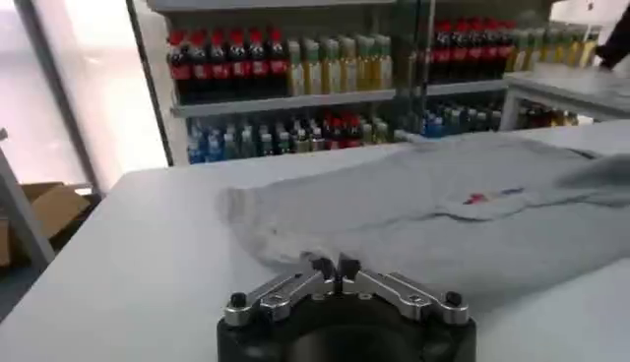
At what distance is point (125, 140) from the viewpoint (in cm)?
183.1

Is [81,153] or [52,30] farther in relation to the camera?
[81,153]

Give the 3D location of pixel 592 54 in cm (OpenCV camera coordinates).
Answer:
(124.8, -59.1, 145.9)

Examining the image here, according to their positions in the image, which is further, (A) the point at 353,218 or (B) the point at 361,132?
(B) the point at 361,132

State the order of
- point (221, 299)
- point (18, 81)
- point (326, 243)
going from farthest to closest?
point (18, 81), point (326, 243), point (221, 299)

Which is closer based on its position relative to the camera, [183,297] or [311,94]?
[183,297]

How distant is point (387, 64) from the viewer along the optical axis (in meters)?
1.30

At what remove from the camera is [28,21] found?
1.49 metres

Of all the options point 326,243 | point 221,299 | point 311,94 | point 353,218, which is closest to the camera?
point 221,299

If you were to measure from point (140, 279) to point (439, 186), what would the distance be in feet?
1.28

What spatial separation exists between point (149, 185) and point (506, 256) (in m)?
0.49

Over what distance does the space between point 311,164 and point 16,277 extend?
1731mm

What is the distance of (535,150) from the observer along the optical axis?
555mm

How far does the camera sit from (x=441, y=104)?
157.3 centimetres

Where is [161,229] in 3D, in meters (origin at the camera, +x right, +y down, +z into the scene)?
(-0.190, 0.055, 0.400)

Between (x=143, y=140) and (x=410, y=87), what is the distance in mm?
1489

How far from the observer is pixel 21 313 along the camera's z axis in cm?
29.1

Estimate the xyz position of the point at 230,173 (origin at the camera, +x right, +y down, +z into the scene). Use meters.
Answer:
(-0.140, -0.019, 0.534)

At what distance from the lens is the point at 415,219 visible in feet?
1.30

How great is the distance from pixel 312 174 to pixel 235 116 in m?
1.06

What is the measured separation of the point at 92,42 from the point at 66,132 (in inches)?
20.12

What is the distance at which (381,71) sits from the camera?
1.31 metres

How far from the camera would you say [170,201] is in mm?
460
